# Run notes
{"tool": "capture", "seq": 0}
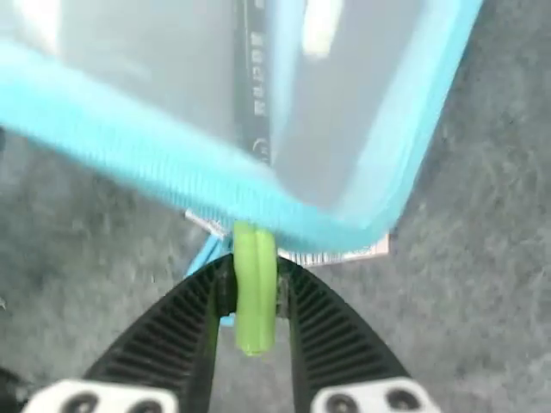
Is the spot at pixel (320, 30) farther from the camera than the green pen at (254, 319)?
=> yep
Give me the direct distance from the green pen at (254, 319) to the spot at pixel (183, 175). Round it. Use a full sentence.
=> The distance separating the green pen at (254, 319) and the spot at pixel (183, 175) is roughly 5 cm.
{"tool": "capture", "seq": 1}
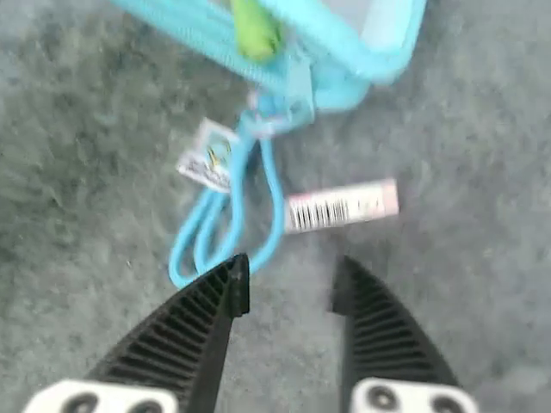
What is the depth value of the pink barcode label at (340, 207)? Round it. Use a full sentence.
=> The pink barcode label at (340, 207) sits 19 cm from the camera.
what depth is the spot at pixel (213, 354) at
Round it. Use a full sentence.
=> From the lens, the spot at pixel (213, 354) is about 10 cm away.
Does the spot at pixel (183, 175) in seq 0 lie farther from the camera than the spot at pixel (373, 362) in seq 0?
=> yep
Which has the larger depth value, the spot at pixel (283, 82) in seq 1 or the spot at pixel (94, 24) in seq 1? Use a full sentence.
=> Depth comparison of the spot at pixel (283, 82) in seq 1 and the spot at pixel (94, 24) in seq 1: the farther is the spot at pixel (94, 24) in seq 1.
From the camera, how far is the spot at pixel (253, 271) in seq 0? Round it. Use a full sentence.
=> The spot at pixel (253, 271) in seq 0 has a depth from the camera of 12 cm.
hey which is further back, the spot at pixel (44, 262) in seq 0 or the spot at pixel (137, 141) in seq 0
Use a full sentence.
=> Between the spot at pixel (44, 262) in seq 0 and the spot at pixel (137, 141) in seq 0, the greater distance from the camera belongs to the spot at pixel (44, 262) in seq 0.
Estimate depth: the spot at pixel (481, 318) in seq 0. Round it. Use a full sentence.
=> The spot at pixel (481, 318) in seq 0 sits 24 cm from the camera.
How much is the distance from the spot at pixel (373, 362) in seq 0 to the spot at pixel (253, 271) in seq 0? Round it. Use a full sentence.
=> The spot at pixel (373, 362) in seq 0 and the spot at pixel (253, 271) in seq 0 sit about 5 cm from each other.
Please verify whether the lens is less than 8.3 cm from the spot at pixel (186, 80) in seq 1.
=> nope
